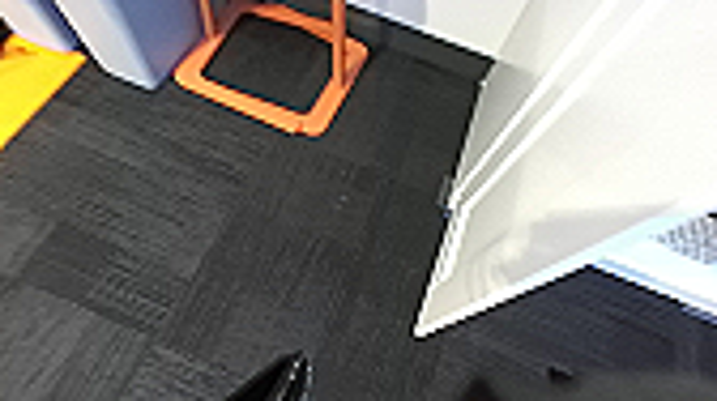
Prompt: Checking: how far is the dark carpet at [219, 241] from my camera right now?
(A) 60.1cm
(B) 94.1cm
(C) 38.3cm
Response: B

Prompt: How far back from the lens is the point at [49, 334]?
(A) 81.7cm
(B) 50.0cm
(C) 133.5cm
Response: A

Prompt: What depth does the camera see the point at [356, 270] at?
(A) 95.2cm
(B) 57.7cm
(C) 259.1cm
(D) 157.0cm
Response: A

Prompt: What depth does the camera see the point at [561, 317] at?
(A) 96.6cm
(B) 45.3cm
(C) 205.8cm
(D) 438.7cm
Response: A

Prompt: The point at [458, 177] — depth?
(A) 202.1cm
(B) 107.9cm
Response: B

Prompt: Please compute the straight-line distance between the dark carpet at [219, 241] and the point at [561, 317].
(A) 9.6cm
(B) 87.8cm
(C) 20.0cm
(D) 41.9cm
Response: B

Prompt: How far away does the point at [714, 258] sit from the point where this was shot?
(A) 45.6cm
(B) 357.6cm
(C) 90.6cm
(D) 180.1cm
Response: C

